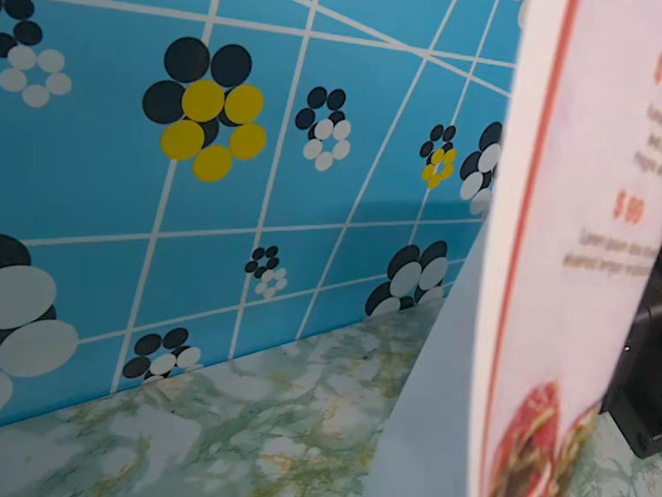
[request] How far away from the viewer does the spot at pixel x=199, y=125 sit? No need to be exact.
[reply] ~516 millimetres
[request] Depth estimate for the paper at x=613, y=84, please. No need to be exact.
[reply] ~76 millimetres
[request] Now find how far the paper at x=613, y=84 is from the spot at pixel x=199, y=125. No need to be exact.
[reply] ~465 millimetres
